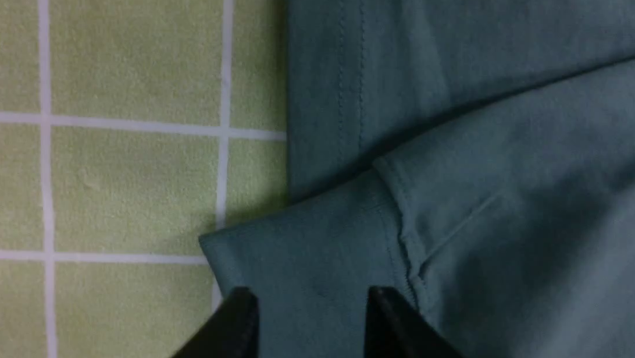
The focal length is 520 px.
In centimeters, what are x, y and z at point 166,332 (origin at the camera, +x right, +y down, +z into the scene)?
(-4.6, 4.7, 15.8)

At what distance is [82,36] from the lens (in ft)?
0.46

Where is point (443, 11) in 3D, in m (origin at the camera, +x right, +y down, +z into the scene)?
(0.036, -0.048, 0.155)

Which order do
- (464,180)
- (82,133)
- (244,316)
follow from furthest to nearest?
(464,180) > (82,133) > (244,316)

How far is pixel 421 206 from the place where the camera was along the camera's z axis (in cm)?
16.2

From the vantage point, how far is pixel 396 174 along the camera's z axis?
157 millimetres

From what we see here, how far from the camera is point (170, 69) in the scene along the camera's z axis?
0.473 ft

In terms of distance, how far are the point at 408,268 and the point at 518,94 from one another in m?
0.06

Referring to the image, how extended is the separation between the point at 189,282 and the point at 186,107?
2.05 inches

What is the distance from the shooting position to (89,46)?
139 millimetres

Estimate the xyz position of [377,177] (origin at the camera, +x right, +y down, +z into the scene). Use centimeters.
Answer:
(1.8, 0.0, 15.7)

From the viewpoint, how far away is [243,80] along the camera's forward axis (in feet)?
0.49

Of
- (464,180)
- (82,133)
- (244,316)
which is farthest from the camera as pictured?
(464,180)

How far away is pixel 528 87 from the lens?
164 mm

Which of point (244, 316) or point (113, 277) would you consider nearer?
point (244, 316)

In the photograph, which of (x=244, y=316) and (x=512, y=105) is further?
(x=512, y=105)

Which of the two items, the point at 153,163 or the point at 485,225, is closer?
the point at 153,163

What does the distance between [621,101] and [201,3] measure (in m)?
0.13

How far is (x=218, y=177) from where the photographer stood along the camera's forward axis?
152mm

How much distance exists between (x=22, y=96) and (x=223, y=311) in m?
0.09

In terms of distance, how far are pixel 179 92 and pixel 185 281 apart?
0.183ft

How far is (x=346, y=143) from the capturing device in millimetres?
155

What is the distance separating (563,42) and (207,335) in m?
0.14
